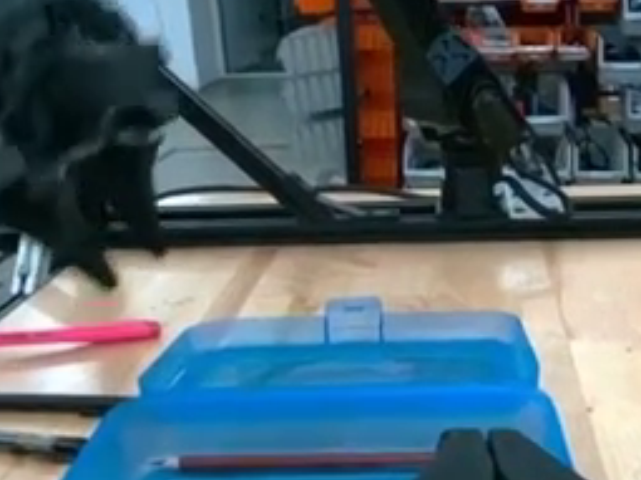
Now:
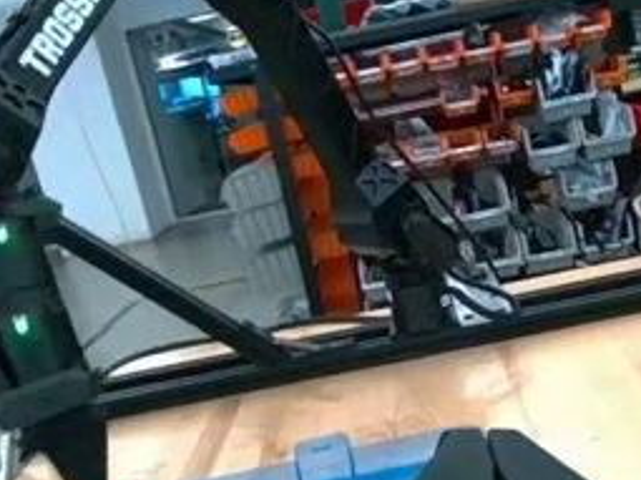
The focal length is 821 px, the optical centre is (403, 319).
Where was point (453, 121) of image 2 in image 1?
[528, 17]
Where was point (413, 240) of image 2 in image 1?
[480, 118]
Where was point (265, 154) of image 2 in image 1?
[328, 19]
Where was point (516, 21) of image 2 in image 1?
out of view
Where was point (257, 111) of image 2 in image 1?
out of view
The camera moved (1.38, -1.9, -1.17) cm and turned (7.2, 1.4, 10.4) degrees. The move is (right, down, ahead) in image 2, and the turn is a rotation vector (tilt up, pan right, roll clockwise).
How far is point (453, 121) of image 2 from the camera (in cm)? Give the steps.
Same point in image 1: (528, 17)
Lens distortion: small
Corrected for the turn = (528, 17) rotated by (-7.2, -1.4, -10.4) degrees = (458, 115)
Parallax in y = 115 - 121 = -6 px, too small to triangulate
Depth ≈ 230.3 cm
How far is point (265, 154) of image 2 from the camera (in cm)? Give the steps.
Same point in image 1: (328, 19)
Lens distortion: small
Corrected for the turn = (328, 19) rotated by (-7.2, -1.4, -10.4) degrees = (269, 149)
Parallax in y = 149 - 154 = -5 px, too small to triangulate
Depth ≈ 273.0 cm
